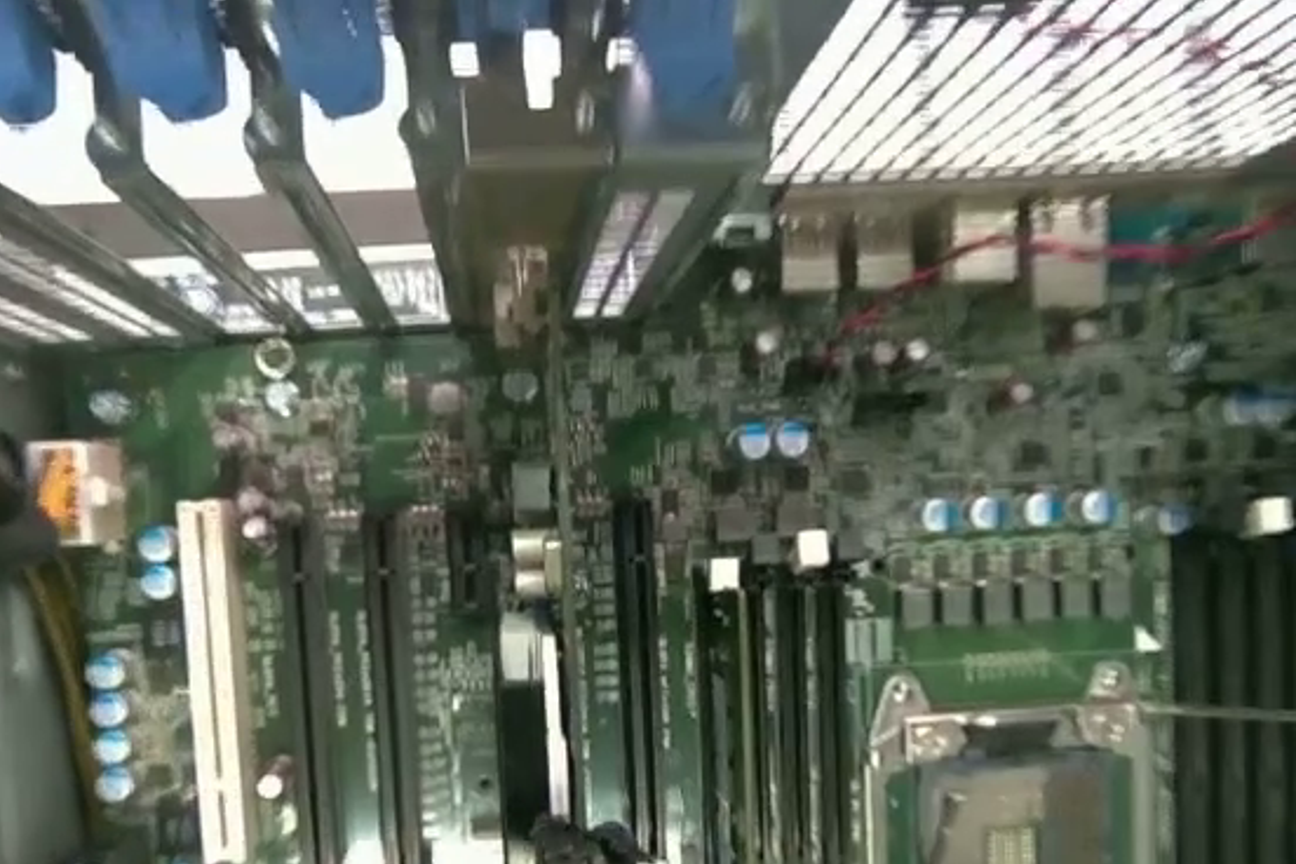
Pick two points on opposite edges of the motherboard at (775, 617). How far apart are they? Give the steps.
True size ≈ 27.1 cm
Edges: (87, 671), (1167, 587)
Size in the image = √((1167 − 87)² + (671 − 587)²) = 1083 px
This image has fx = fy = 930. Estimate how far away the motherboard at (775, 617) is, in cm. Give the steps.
Depth = focal length × true size ÷ size in the image = 930 × 27.1 ÷ 1083 = 23.3 cm
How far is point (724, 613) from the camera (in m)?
0.23
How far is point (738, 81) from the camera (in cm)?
11.7
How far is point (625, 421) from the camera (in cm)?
22.9
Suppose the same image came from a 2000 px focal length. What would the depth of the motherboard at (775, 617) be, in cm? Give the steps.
Depth = focal length × true size ÷ size in the image = 2000 × 27.1 ÷ 1083 = 50.0 cm
